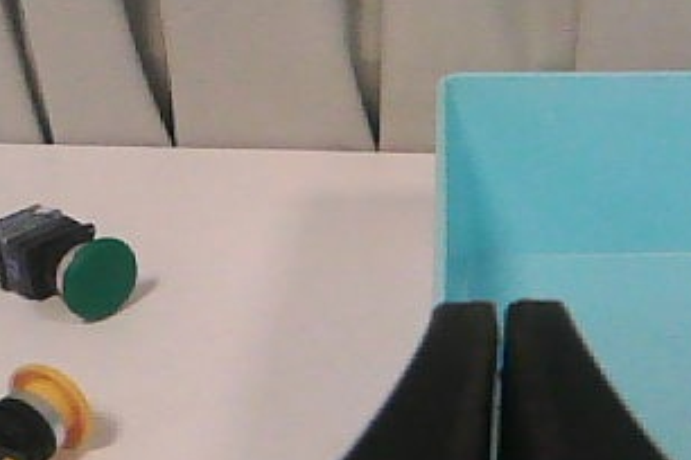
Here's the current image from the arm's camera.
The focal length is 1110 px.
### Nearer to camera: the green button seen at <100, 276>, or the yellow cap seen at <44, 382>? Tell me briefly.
the yellow cap

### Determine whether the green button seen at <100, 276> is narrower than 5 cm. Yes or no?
yes

